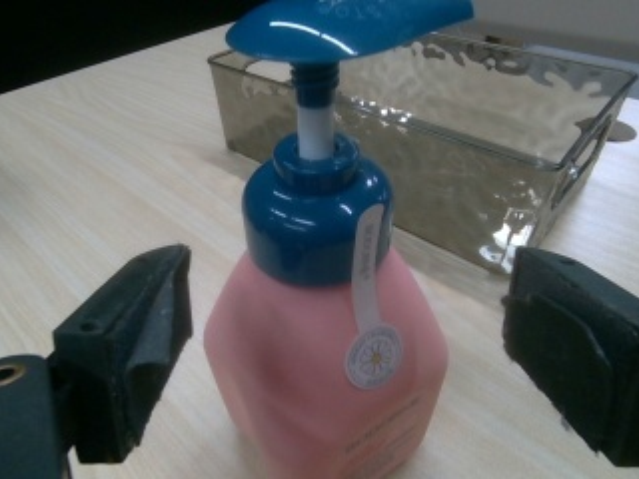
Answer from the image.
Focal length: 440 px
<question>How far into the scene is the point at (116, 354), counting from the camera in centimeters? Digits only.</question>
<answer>6.4</answer>
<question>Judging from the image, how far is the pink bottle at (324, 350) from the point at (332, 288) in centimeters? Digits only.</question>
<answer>1.7</answer>
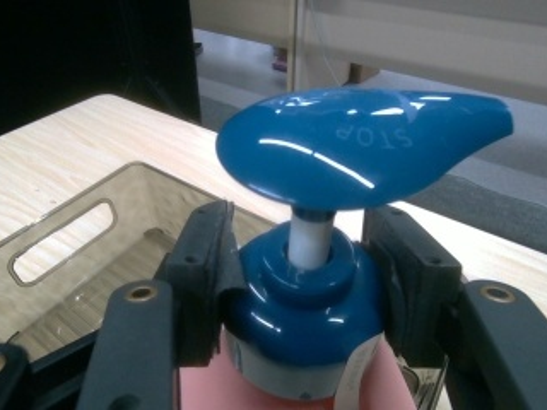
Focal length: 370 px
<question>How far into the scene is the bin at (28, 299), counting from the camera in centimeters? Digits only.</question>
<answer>25.8</answer>
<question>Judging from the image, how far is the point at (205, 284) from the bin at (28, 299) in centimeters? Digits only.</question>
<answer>25.3</answer>
